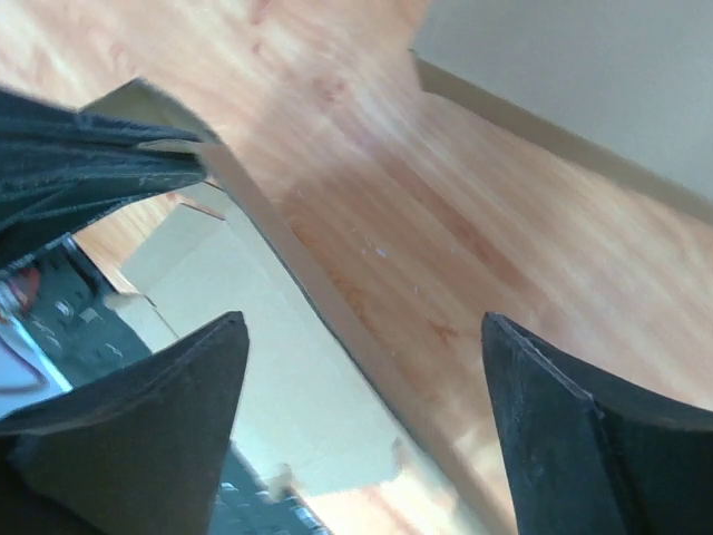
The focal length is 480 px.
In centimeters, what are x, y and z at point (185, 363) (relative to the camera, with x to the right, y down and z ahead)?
(-3.5, 2.0, 10.0)

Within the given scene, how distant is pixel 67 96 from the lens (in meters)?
0.446

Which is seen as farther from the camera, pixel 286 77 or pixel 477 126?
pixel 286 77

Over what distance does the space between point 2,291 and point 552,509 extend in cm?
58.0

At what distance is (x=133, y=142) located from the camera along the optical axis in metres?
0.143

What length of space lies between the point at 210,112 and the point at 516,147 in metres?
0.245

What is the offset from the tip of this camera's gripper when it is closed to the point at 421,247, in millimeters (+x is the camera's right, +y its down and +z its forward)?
(51, -31, 198)

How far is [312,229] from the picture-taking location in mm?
377

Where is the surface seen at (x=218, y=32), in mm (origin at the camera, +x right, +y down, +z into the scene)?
(-110, -187, 381)

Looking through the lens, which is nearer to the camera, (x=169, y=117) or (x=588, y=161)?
(x=169, y=117)

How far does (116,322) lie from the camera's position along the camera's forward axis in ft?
1.497

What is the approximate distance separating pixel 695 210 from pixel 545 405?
0.243 metres

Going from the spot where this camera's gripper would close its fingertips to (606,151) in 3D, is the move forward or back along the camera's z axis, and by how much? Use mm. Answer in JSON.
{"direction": "forward", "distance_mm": 97}

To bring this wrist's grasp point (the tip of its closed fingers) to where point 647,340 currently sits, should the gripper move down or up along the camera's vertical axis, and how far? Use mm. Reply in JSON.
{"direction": "down", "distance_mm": 30}

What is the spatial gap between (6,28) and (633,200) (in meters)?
0.569

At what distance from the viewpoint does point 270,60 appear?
368 millimetres

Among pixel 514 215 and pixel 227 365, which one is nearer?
pixel 227 365

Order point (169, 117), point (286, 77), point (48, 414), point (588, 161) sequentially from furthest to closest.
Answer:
point (286, 77) > point (588, 161) > point (169, 117) > point (48, 414)

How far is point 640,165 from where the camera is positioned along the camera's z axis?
23.8 centimetres

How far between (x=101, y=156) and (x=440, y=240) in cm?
24.5

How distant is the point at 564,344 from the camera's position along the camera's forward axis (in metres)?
0.322

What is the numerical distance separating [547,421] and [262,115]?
0.346m

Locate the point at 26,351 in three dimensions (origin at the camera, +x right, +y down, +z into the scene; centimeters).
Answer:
(-35.1, 9.0, 51.1)

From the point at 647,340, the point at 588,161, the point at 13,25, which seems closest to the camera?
the point at 588,161

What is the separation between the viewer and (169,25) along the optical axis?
1.298 feet

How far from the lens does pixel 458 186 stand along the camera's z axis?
0.332 m

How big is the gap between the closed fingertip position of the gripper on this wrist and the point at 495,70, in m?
0.181
